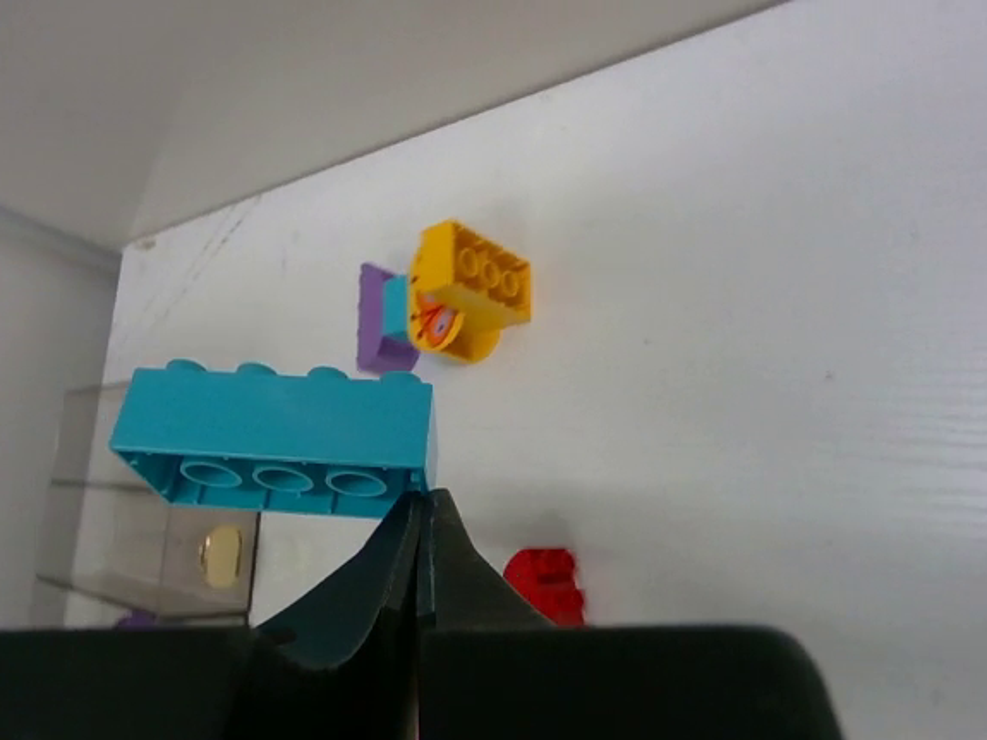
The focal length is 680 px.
1. From the image, estimate how long the cyan-teal lego at column 320, row 442 really is.
6.3 cm
2. depth from camera for the cyan-teal lego at column 320, row 442
13.2 cm
